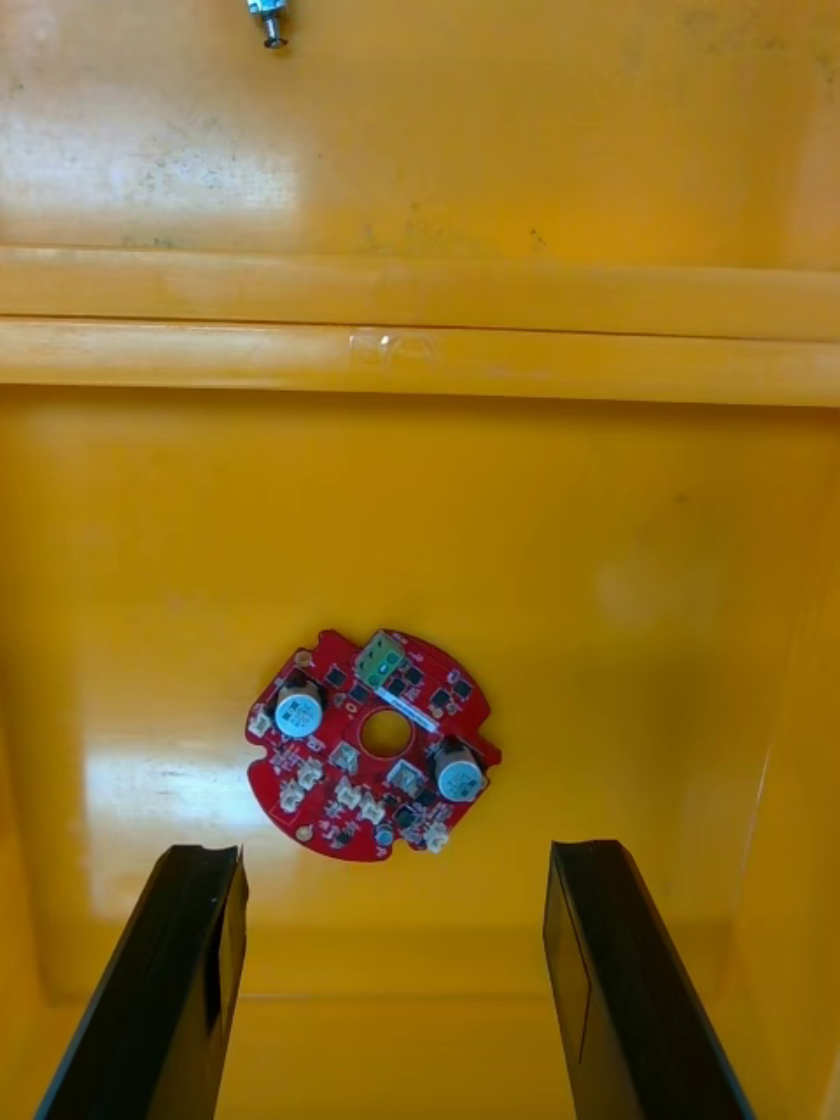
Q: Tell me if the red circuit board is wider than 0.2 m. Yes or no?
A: No.
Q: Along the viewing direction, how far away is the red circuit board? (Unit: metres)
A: 0.252 m.
